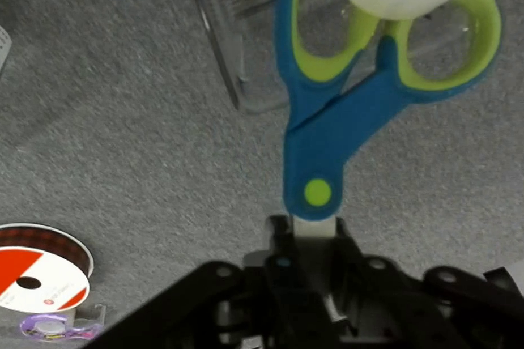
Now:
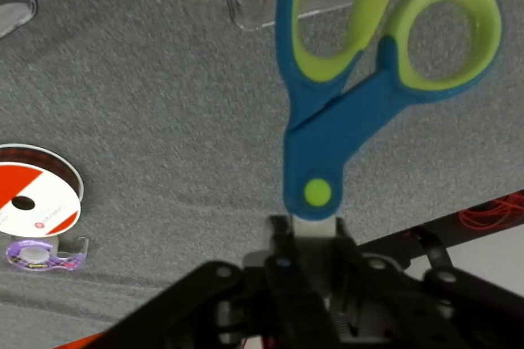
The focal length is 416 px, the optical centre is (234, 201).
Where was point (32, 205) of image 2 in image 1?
[37, 284]
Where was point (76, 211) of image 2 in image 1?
[84, 287]
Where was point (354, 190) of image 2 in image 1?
[396, 245]
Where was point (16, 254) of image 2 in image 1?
[30, 327]
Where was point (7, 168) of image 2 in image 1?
[7, 252]
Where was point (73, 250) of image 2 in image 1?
[91, 316]
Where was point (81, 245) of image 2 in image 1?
[99, 312]
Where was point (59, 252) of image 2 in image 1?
[76, 320]
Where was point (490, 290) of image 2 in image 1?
on the gripper
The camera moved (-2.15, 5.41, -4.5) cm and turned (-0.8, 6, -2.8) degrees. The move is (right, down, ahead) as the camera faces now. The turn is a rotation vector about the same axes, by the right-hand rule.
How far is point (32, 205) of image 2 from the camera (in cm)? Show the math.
In image 1: (37, 284)
Lens distortion: small
With the camera's turn undone = (37, 284) rotated by (0.8, -6, 2.8) degrees = (-23, 271)
Disparity in y = 271 - 205 = 66 px
Pixels from centre = 271 - 201 = 70 px
Depth = (focal length · move down - pixels from centre · move ahead) / disparity = (416 · 5.41 - 70 · (-4.5)) / 66 = (2250.56 - (-315)) / 66 = 2565.56 / 66 = 38.9 cm
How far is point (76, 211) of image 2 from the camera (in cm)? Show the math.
In image 1: (84, 287)
Lens distortion: small
With the camera's turn undone = (84, 287) rotated by (0.8, -6, 2.8) degrees = (29, 276)
Disparity in y = 276 - 211 = 65 px
Pixels from centre = 276 - 201 = 75 px
Depth = (focal length · move down - pixels from centre · move ahead) / disparity = (416 · 5.41 - 75 · (-4.5)) / 65 = (2250.56 - (-337.5)) / 65 = 2588.06 / 65 = 39.8 cm
